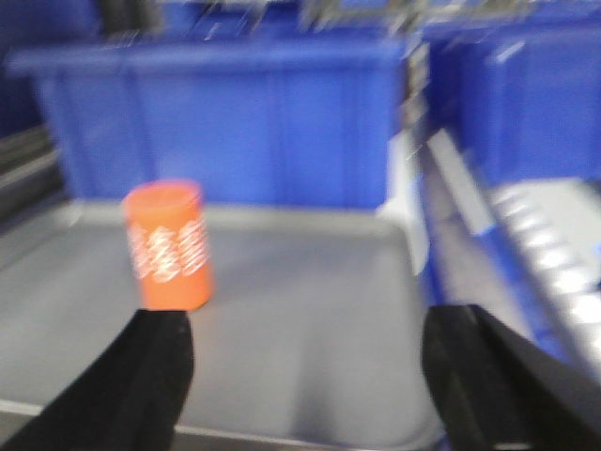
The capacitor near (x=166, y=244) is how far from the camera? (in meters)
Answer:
About 0.305 m
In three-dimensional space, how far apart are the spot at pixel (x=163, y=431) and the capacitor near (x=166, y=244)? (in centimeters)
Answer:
About 22.7 cm
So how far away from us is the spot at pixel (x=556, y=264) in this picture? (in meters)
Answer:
About 0.389 m
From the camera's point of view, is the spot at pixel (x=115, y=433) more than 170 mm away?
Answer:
No
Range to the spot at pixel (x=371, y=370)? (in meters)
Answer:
About 0.270 m
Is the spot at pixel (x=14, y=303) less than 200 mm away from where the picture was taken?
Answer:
No
